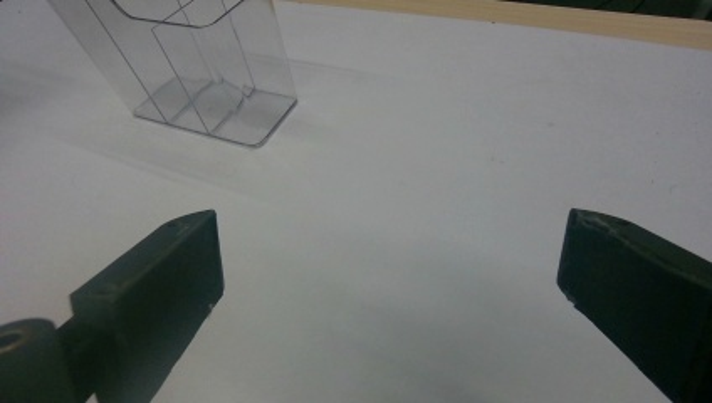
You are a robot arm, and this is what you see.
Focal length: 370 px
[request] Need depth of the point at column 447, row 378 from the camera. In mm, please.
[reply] Around 153 mm.
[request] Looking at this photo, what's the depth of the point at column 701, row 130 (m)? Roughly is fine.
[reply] Around 0.22 m.
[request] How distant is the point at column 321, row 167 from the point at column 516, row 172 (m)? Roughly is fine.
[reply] Around 0.12 m.
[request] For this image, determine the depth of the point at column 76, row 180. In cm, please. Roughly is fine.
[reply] Around 25 cm.
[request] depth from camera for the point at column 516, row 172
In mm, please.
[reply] Around 217 mm.
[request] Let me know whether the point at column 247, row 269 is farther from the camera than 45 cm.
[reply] No.
